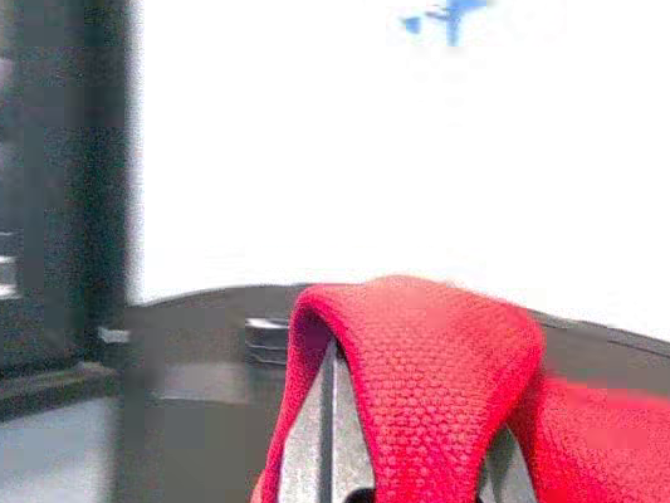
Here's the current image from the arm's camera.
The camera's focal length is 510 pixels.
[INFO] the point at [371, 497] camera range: 6.5 cm
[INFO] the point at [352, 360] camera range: 7.7 cm
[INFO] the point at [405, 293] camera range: 9.4 cm
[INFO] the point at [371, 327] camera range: 8.0 cm
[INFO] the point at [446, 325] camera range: 8.3 cm
